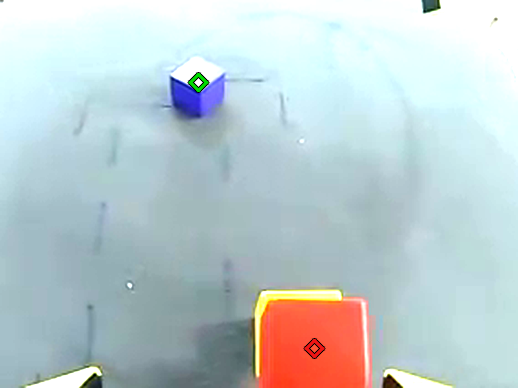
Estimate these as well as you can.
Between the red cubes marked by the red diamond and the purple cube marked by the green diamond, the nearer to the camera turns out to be the red cubes.
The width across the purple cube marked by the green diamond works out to four centimetres.
